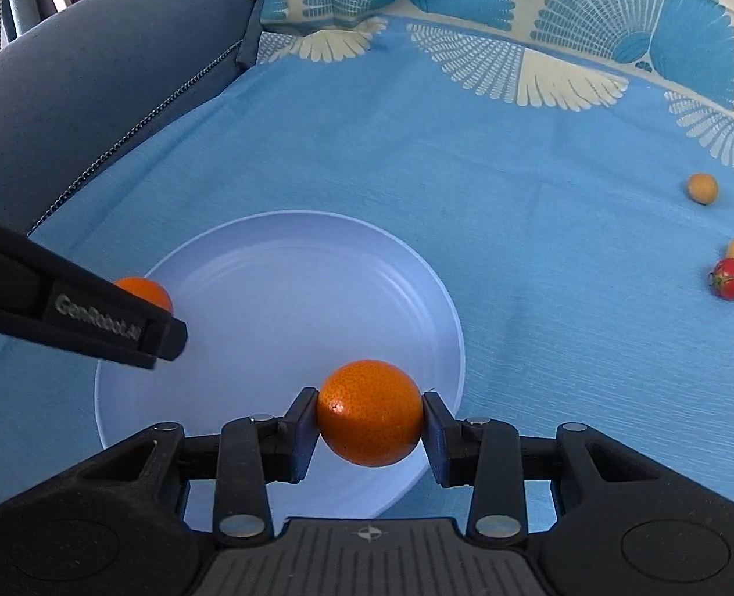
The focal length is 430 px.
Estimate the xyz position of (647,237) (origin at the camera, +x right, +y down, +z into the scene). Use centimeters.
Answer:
(20.2, -4.4, 26.5)

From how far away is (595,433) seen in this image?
0.084m

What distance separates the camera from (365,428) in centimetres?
11.8

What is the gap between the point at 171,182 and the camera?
0.324 meters

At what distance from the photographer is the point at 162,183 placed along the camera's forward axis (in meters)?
0.323

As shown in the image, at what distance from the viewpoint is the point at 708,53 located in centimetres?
32.8

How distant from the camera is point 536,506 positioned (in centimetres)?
17.0

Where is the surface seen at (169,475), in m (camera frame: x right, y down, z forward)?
(-0.038, 0.034, 0.072)

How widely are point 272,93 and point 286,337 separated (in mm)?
287

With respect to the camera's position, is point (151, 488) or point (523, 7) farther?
point (523, 7)

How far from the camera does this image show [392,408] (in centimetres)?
12.1

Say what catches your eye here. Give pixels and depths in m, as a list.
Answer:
- blue cloth (550,198): 0.294 m

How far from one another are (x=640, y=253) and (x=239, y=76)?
45.2 centimetres

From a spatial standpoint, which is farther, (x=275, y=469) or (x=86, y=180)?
(x=86, y=180)

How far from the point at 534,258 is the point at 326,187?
0.156 meters

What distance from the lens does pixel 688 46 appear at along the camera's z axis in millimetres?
336

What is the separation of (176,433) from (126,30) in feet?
1.352

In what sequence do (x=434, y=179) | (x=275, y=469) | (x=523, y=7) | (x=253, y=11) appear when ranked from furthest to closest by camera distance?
(x=253, y=11), (x=523, y=7), (x=434, y=179), (x=275, y=469)
